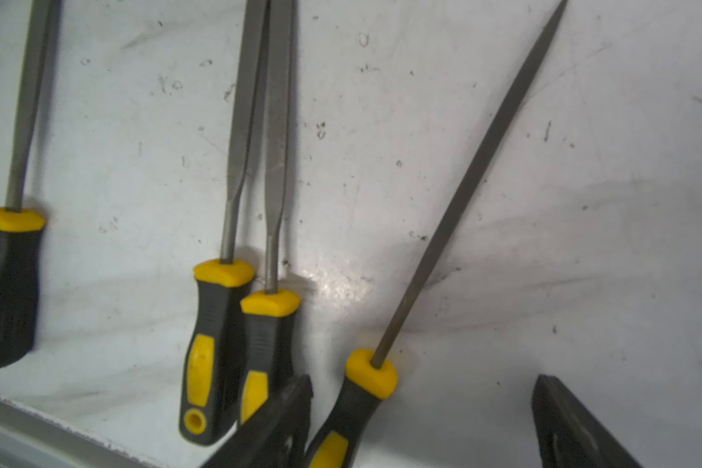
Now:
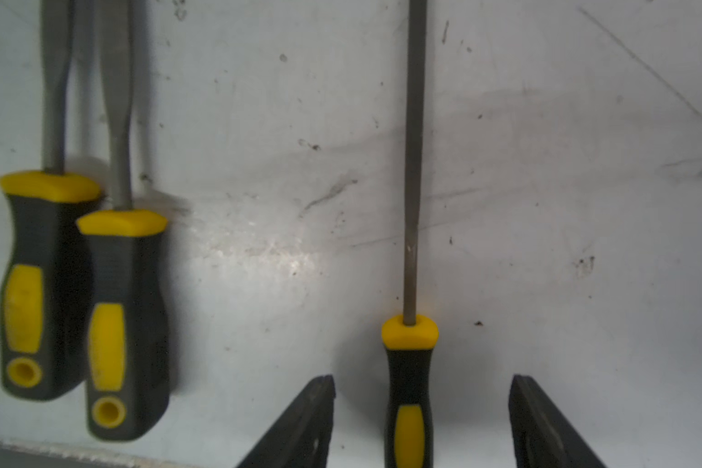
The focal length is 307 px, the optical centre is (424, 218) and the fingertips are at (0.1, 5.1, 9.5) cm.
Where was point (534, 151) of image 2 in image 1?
[646, 240]
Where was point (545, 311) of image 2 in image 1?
[666, 414]
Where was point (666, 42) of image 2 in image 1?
out of view
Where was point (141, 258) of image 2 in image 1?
[282, 333]
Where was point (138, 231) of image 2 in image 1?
[282, 312]
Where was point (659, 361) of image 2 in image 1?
out of view
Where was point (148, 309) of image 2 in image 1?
[284, 376]
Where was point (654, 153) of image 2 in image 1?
out of view
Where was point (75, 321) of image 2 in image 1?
[231, 380]
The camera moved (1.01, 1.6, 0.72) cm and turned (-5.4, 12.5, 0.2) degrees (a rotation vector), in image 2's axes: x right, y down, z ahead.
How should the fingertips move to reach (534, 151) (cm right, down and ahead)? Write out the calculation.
In image 1: (646, 240)
Lens distortion: small, but non-square pixels can throw off triangulation
Depth ~ 9.3 cm
Right of the camera = (x - centre x) * depth / focal length = (534 - 424) * 9.3 / 307 = 3.3 cm
Down from the camera = (y - centre y) * depth / focal length = (151 - 218) * 9.3 / 307 = -2.0 cm
From the fingertips = (right, down, depth) - fingertips = (3.3, -2.0, 9.3) - (0.1, 5.1, 9.5) = (3.2, -7.1, -0.2) cm
Would closing now pinch that exact spot? no
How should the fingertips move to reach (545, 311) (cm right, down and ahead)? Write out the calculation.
In image 1: (666, 414)
Lens distortion: small, but non-square pixels can throw off triangulation
Depth ~ 10.3 cm
Right of the camera ~ 4.0 cm
Down from the camera ~ 2.9 cm
From the fingertips = (right, down, depth) - fingertips = (4.0, 2.9, 10.3) - (0.1, 5.1, 9.5) = (3.9, -2.2, 0.8) cm
Would closing now pinch that exact spot? no
